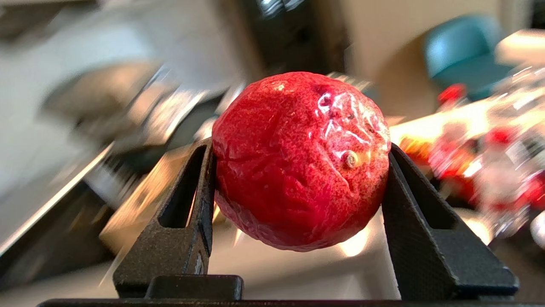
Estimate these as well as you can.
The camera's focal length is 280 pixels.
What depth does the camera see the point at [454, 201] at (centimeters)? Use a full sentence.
From the lens, the point at [454, 201] is about 59.1 cm away.
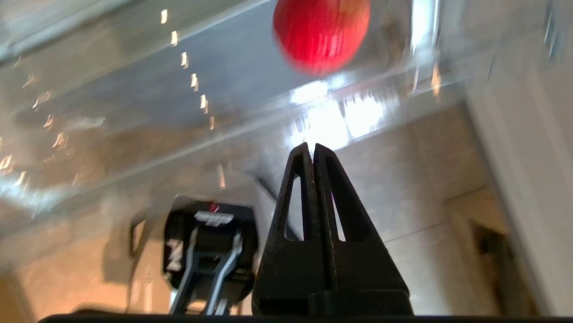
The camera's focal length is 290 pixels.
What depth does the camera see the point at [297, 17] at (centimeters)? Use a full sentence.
From the lens, the point at [297, 17] is about 21.6 cm away.
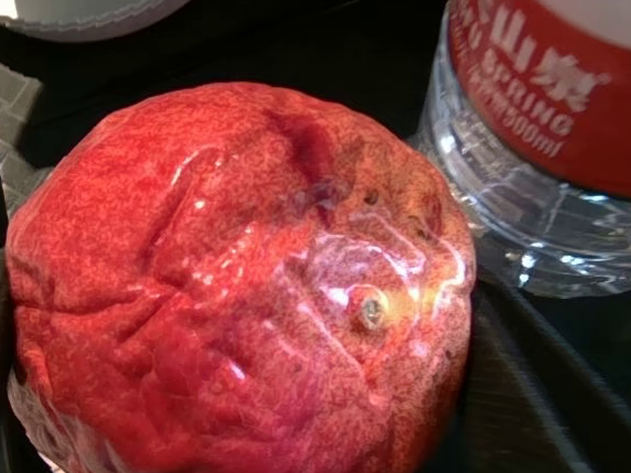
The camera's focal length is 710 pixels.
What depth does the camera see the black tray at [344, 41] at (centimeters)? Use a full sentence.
From the lens, the black tray at [344, 41] is about 20.9 cm away.
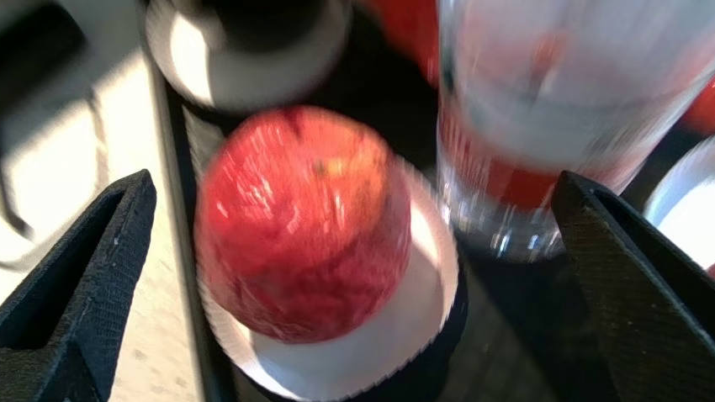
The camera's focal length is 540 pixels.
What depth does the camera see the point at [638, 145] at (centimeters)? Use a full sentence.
From the lens, the point at [638, 145] is about 14.2 cm away.
